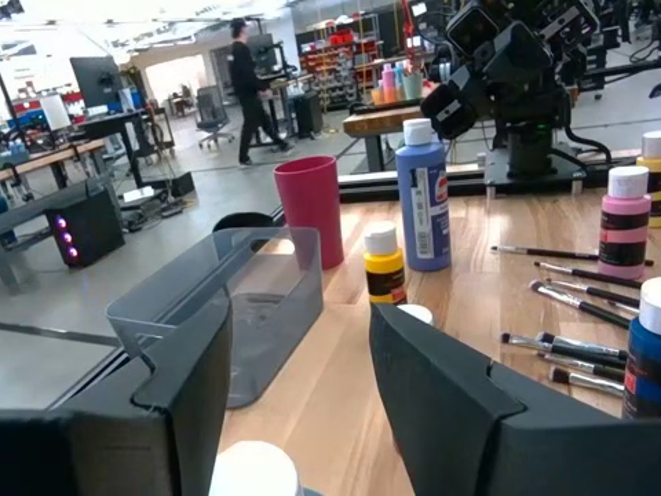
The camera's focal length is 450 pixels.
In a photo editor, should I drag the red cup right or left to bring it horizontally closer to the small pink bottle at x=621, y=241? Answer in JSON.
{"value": "right"}
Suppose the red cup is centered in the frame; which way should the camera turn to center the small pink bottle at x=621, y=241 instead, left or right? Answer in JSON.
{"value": "right"}
